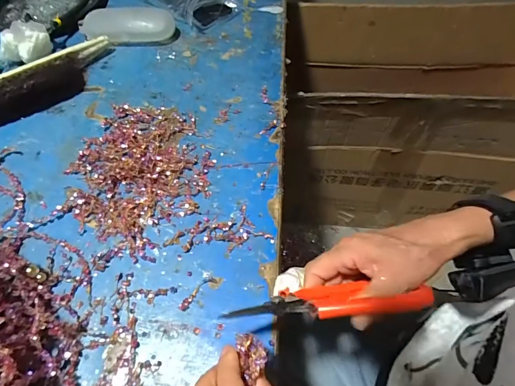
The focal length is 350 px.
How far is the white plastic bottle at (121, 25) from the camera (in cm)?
60.3
